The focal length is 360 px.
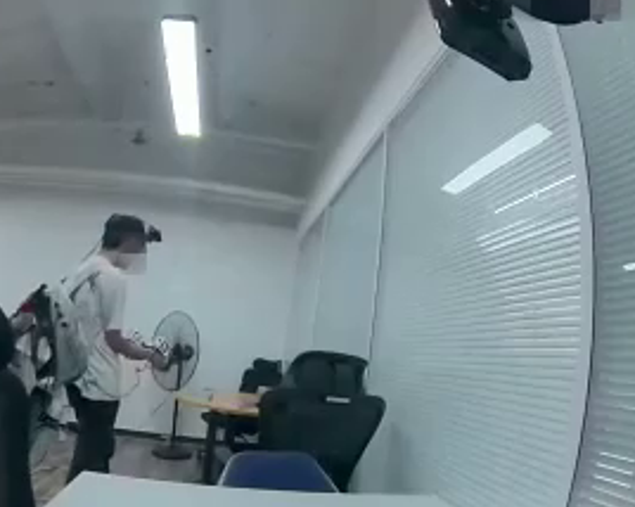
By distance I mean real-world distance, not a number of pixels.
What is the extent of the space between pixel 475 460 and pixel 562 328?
0.434m

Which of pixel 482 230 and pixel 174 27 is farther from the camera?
pixel 174 27

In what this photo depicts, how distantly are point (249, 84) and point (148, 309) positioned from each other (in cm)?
249.5

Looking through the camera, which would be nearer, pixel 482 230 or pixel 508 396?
pixel 508 396

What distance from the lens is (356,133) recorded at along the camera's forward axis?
243.2cm

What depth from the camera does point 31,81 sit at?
320.1 centimetres

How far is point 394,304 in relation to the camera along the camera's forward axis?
5.059ft

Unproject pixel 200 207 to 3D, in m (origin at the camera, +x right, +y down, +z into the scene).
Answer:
(-1.312, -0.559, 4.025)

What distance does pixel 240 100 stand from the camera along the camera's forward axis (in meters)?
3.536

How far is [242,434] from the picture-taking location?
117.01 inches

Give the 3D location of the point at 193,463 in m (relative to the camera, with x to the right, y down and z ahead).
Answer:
(-1.175, 1.951, 2.848)

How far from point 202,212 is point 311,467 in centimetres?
349.7

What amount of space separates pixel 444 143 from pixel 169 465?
3183mm

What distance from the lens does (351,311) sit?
2.031m

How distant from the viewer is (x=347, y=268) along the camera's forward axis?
2.240 m

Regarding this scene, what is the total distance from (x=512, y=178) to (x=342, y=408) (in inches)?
36.08

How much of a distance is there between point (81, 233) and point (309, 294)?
268.8cm

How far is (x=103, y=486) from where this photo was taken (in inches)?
24.38

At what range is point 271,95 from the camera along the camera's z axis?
346.1 centimetres

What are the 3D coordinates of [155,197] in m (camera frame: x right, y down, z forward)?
(-1.814, -0.695, 3.927)

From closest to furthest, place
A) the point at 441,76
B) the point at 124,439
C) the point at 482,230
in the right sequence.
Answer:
the point at 482,230 → the point at 441,76 → the point at 124,439

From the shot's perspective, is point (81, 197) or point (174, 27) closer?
point (174, 27)

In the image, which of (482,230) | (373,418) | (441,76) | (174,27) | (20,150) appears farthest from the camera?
(20,150)
